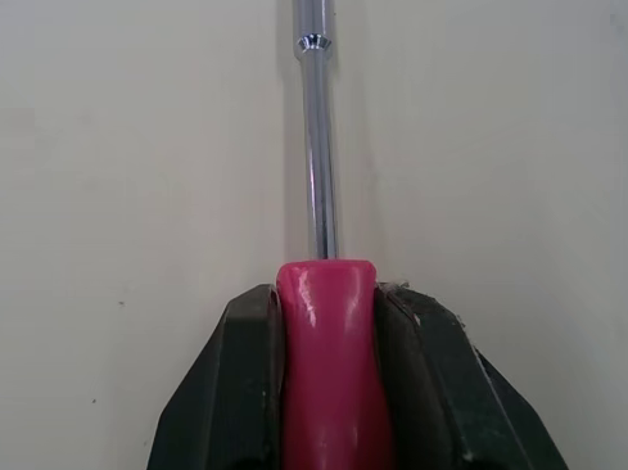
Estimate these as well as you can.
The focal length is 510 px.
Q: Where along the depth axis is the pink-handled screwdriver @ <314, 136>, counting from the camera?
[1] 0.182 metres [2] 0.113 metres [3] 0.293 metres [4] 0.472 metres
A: 2
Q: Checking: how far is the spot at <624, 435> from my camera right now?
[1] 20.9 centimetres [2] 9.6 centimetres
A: 2
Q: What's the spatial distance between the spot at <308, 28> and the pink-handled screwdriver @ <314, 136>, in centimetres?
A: 2.8 centimetres
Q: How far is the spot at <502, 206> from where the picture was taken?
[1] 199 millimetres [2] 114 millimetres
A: 2
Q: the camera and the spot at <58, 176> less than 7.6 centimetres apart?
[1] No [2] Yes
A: 1
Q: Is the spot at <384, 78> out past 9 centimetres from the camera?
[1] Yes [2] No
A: 1
